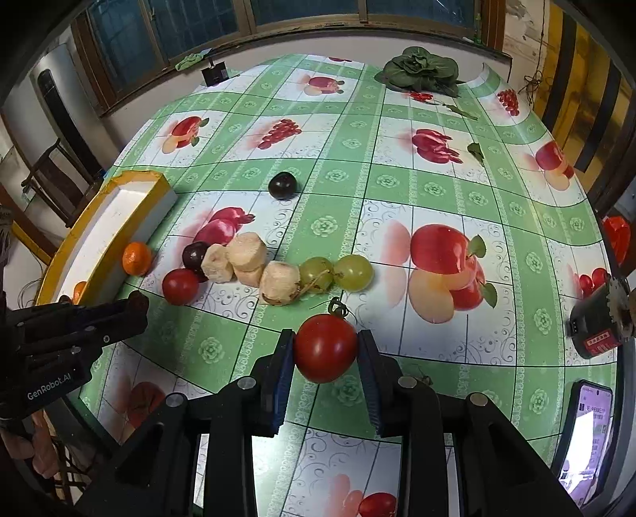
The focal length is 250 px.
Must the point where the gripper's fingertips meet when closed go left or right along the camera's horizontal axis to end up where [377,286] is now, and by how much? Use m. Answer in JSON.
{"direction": "right", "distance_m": 0.038}

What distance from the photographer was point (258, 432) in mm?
66

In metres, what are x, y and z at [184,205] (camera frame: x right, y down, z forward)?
(-0.169, -0.083, 0.253)

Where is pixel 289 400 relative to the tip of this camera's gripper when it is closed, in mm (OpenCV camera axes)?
(-24, 46, 14)

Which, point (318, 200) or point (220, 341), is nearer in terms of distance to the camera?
point (220, 341)

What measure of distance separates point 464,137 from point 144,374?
0.47 metres

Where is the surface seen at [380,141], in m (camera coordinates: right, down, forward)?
(0.070, -0.166, 0.269)

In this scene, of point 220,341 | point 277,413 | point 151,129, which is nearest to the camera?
point 277,413

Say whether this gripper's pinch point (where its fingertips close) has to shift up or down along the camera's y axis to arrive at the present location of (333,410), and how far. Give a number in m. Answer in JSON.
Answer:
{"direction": "down", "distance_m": 0.050}

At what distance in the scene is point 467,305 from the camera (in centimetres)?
16.0

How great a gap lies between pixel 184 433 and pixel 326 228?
0.18 metres

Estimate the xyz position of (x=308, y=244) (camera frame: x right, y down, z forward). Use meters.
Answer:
(-0.013, -0.024, 0.202)

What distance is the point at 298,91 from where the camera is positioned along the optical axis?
0.37m

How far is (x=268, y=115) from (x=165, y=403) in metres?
0.43

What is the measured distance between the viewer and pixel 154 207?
0.22 m

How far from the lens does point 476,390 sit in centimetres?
12.9

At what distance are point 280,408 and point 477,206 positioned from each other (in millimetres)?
241

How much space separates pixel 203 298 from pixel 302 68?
520 millimetres

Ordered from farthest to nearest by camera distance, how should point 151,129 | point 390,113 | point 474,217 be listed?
point 151,129 > point 390,113 > point 474,217

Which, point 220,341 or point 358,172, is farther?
point 358,172

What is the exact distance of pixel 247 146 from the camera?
298 mm

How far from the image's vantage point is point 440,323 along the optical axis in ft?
0.52

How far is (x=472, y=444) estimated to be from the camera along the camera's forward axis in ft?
0.16

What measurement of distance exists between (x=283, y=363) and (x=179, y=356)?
126 millimetres

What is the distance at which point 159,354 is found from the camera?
0.539 ft

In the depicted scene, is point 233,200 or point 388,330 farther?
point 233,200

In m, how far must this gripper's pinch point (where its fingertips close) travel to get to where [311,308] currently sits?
0.05
